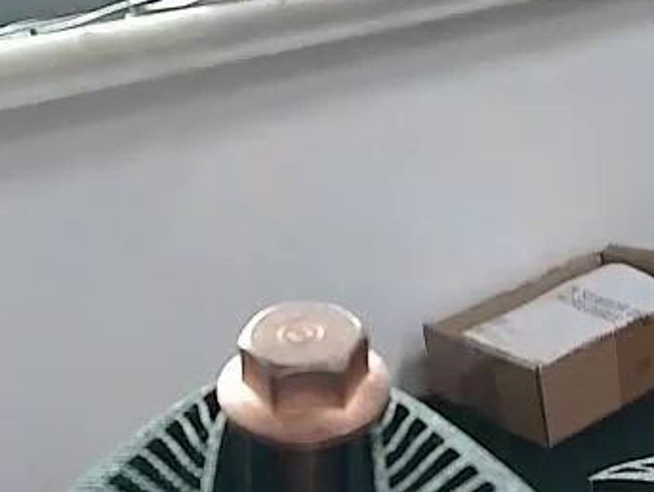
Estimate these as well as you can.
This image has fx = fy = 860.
I'd like to know which is nearer the camera: the surface at 342,435 or the surface at 250,220.
The surface at 342,435.
I'd like to know which is nearer the camera: the surface at 405,307 or the surface at 359,441.
The surface at 359,441.
Estimate how far from the lens the surface at 521,451 is.
About 492 mm.
Give an estimate of the distance between the surface at 342,435 and the surface at 359,441.
About 3 mm.
